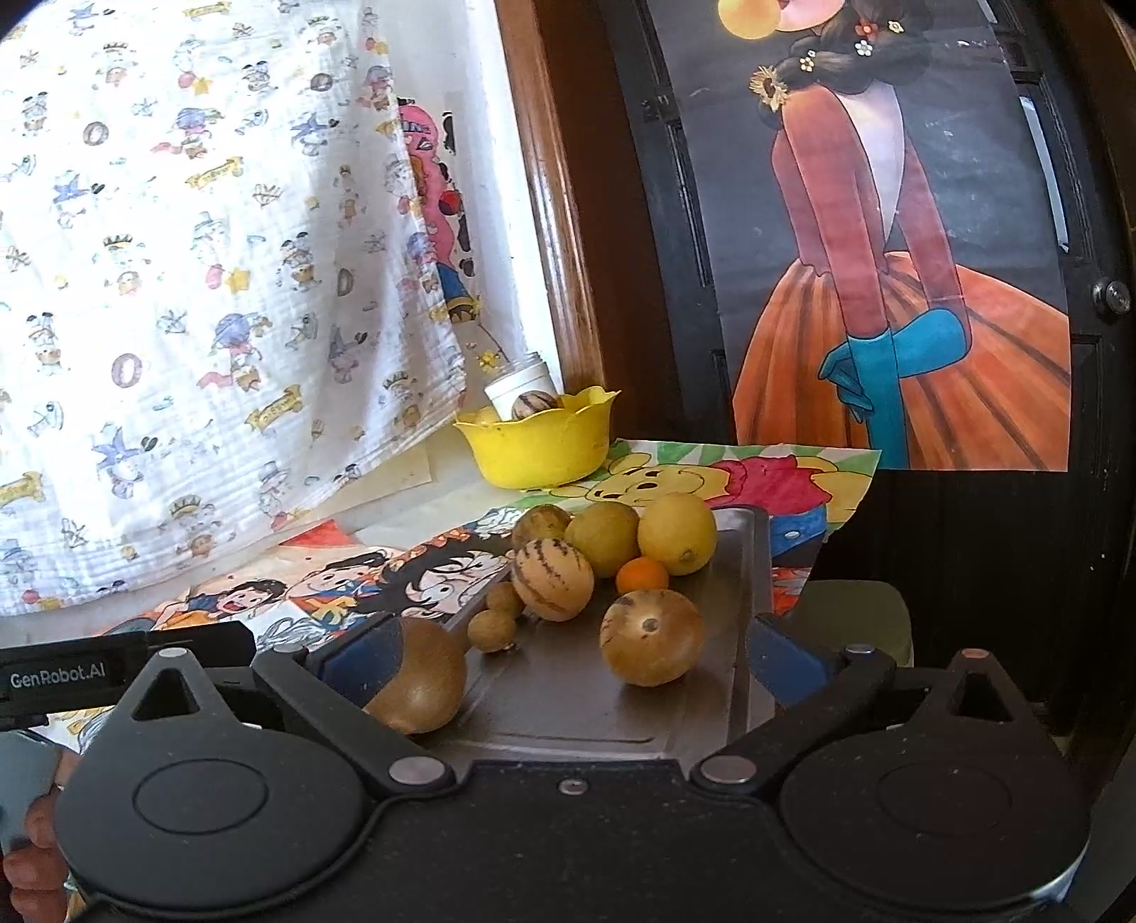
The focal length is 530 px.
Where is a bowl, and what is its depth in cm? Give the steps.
Position in the image: (540, 444)
Opposite edges: (473, 456), (610, 430)
Span in the image = √((610 − 473)² + (456 − 430)²) = 139 px
True span ≈ 16.8 cm
Distance from the camera = focal length × true span ÷ span in the image = 530 × 16.8 ÷ 139 = 64.1 cm
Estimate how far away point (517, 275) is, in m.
0.785
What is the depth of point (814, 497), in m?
0.470
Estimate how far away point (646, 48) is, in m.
0.711
